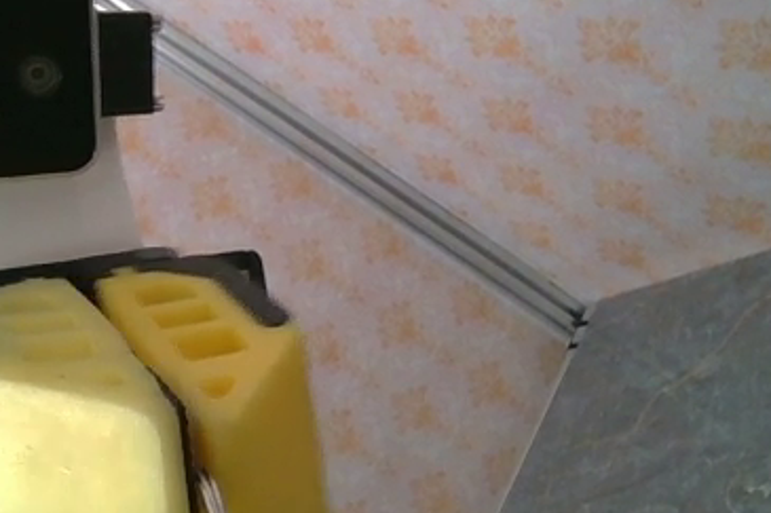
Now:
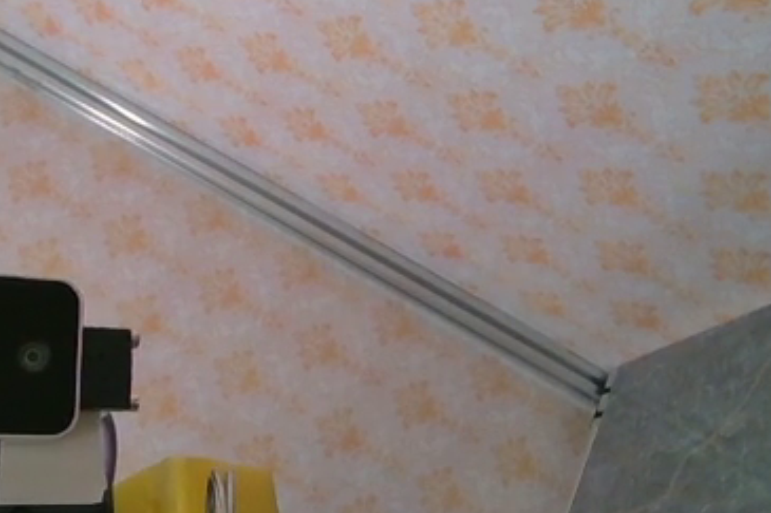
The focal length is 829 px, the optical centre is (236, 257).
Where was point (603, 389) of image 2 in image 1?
[579, 322]
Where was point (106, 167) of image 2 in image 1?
hidden
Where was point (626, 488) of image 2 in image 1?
[594, 419]
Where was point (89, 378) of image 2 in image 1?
moved
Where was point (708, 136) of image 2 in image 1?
[724, 82]
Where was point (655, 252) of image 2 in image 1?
[651, 193]
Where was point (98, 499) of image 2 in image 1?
moved
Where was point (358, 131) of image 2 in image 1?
[366, 47]
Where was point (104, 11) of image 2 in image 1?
out of view
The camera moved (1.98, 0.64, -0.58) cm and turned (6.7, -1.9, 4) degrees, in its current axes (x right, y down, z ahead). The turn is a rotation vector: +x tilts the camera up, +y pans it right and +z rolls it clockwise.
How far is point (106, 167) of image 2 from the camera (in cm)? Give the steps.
In image 1: hidden, so can't triangulate
Depth by eye ≈ 93.8 cm
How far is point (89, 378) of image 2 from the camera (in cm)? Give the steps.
In image 1: it moved, so can't triangulate
Depth by eye ≈ 21.6 cm
